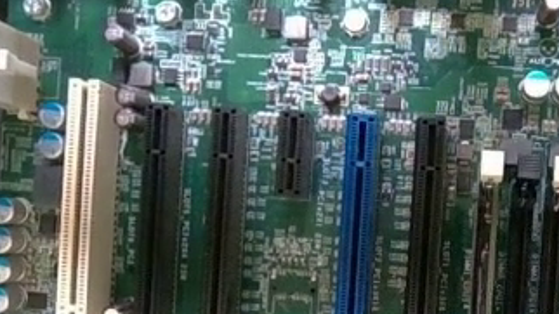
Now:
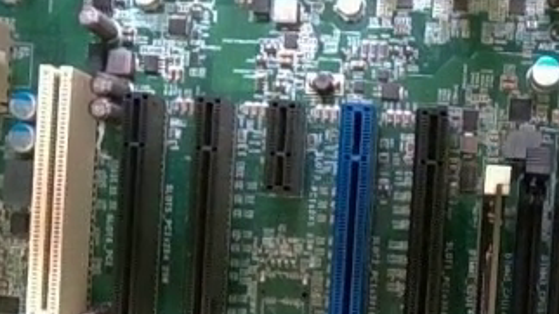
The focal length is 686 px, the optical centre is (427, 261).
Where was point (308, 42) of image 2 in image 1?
[316, 57]
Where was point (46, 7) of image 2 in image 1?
[72, 24]
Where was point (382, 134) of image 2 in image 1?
[385, 142]
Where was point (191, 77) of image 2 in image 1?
[208, 89]
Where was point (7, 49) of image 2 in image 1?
[37, 63]
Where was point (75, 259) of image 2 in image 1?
[100, 258]
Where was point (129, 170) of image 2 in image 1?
[151, 176]
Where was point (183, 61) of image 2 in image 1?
[200, 74]
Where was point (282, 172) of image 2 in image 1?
[292, 177]
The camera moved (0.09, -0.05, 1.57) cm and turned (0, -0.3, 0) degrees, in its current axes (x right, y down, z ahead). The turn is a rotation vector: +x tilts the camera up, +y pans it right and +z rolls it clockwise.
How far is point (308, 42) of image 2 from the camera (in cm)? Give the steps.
Same point in image 1: (316, 57)
Lens distortion: small
With the camera's turn undone = (316, 57) rotated by (0, 0.3, 0) degrees = (320, 57)
Shift in y = 57 - 42 = 15 px
Pixels from centre = 57 - 261 = -204 px
Depth = (focal length * move down - pixels from centre * move ahead) / shift = (686 * (-0.05) - (-204) * 1.57) / 15 = (-34.3 - (-320.28)) / 15 = 285.98 / 15 = 19.1 cm
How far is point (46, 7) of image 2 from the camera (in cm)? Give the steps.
Same point in image 1: (72, 24)
Lens distortion: too large to triangulate
Estimated depth ≈ 19.5 cm
